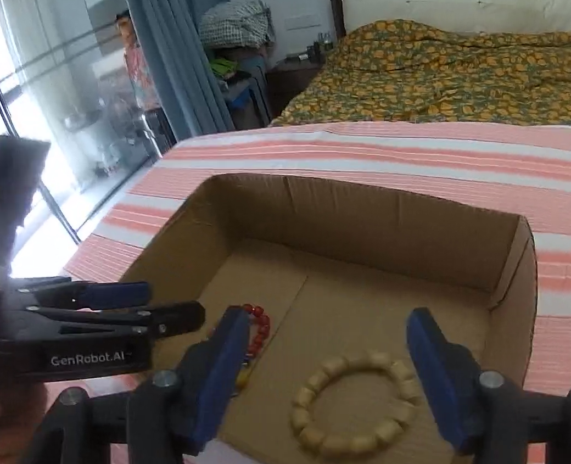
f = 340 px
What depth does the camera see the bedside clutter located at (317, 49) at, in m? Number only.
2.169
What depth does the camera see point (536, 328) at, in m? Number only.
0.213
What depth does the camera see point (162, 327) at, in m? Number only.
0.174
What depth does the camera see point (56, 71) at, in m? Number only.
2.239
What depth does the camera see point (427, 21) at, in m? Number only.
1.580
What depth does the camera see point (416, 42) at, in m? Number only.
1.544
